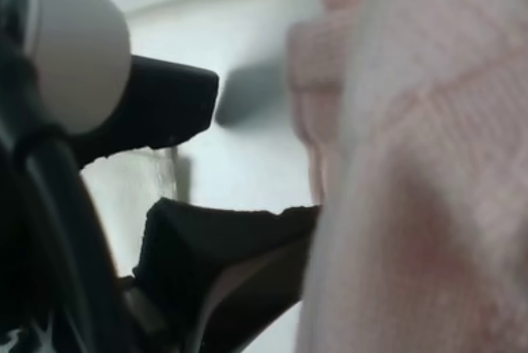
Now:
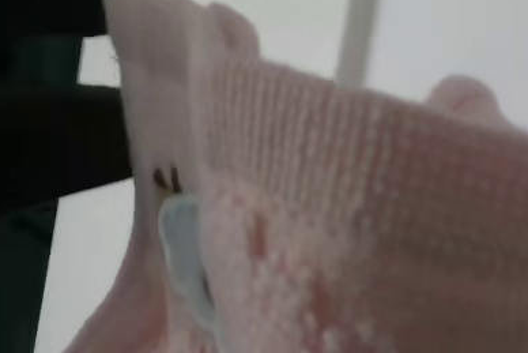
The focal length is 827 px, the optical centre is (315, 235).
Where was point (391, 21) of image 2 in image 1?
out of view
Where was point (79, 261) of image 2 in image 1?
out of view
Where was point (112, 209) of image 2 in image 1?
out of view
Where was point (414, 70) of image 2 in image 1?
out of view
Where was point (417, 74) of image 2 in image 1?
out of view
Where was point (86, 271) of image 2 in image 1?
out of view
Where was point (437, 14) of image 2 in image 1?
out of view
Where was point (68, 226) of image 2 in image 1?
out of view
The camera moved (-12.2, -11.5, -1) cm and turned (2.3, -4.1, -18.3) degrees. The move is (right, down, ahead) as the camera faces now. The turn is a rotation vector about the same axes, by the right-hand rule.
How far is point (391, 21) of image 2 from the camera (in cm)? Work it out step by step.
Same point in image 1: out of view, so can't triangulate
Depth ≈ 42.4 cm
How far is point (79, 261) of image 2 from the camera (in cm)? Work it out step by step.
Same point in image 1: out of view, so can't triangulate
Depth ≈ 70.2 cm
